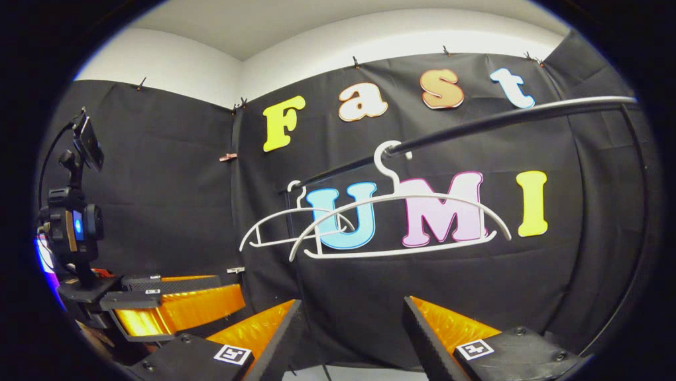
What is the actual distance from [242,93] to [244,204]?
4.322 ft

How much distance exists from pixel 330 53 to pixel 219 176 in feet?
4.344

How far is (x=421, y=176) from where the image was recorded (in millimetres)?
786

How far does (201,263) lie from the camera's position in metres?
0.866

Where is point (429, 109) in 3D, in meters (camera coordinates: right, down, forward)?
(0.389, -0.410, 0.800)

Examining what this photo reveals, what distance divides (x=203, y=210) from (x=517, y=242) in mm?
1489

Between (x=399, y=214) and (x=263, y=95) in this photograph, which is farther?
(x=263, y=95)

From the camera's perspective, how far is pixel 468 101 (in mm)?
736

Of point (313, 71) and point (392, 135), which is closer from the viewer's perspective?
point (392, 135)

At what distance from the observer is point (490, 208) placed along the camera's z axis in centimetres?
66.5

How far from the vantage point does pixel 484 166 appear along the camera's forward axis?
692 millimetres

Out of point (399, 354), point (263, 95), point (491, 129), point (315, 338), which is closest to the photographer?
point (491, 129)

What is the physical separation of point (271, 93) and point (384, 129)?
75.2 cm

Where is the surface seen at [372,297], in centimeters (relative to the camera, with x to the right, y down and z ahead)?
(14.5, 51.2, 78.7)

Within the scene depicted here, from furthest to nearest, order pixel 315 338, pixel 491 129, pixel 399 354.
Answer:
pixel 315 338
pixel 399 354
pixel 491 129

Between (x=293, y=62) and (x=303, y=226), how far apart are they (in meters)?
1.531

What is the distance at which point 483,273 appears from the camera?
0.632 metres

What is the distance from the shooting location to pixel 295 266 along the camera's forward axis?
0.940 m

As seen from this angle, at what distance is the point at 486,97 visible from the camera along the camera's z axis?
70.3 cm

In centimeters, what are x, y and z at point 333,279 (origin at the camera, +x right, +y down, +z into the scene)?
(-2.6, 44.5, 86.5)

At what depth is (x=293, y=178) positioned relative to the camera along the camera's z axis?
0.988 m

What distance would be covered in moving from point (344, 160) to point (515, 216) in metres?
0.779

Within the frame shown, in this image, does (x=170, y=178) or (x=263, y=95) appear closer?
(x=170, y=178)
